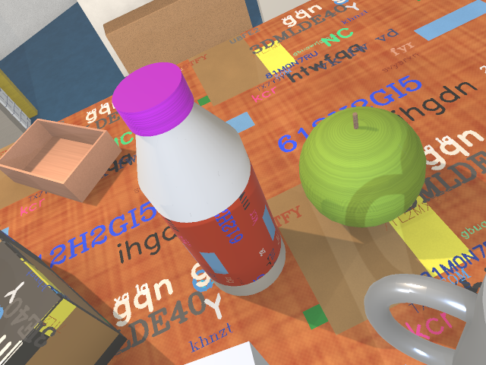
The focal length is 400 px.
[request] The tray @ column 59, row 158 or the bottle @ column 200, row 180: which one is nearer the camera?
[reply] bottle
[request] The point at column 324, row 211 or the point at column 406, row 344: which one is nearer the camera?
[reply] point at column 406, row 344
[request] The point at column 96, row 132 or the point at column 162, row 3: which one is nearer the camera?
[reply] point at column 96, row 132
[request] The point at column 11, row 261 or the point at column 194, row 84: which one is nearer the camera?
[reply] point at column 11, row 261
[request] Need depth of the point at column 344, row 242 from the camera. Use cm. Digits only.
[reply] 25.5
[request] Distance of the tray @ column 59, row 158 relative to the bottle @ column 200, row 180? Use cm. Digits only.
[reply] 27.2
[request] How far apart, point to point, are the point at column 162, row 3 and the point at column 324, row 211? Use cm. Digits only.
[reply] 173.8
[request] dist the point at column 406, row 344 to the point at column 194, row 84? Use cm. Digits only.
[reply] 31.2
